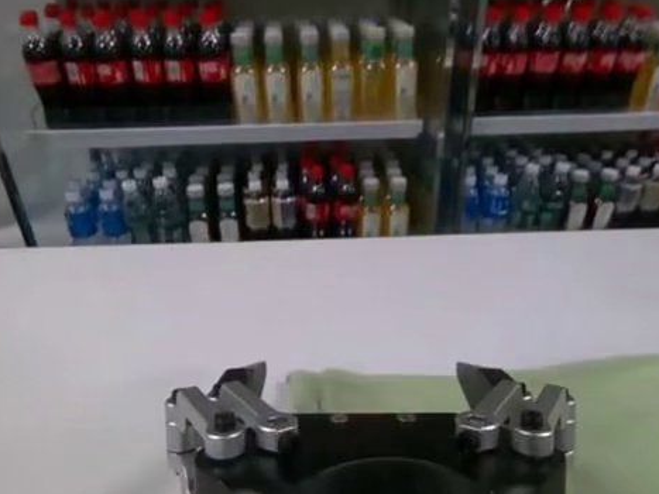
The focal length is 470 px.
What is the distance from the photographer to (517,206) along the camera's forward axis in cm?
121.1

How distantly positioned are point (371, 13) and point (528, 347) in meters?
1.161

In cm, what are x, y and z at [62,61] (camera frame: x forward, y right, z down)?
(99.2, -56.8, -39.4)

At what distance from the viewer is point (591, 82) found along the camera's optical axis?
3.600 ft

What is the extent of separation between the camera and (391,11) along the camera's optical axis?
1.243 metres

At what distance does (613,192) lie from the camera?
3.945 feet

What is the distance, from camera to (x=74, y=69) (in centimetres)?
99.4

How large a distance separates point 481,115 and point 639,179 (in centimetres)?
48.7

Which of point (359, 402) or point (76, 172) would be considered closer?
point (359, 402)

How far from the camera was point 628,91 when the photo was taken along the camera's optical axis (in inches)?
44.00

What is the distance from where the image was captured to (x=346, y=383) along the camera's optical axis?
11.60 inches

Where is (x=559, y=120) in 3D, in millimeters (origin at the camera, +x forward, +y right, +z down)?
(1080, 542, -297)

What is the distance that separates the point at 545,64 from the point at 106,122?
1.014 m

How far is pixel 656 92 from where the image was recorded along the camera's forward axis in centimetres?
110.6

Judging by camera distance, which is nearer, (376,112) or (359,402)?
(359,402)

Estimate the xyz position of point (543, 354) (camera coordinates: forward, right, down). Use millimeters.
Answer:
(315, 148, 74)

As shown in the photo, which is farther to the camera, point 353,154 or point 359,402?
point 353,154

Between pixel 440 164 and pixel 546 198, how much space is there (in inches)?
14.14

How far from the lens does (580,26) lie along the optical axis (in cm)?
104.8

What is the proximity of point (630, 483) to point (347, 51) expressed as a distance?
3.205 feet

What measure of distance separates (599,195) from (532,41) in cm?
44.6
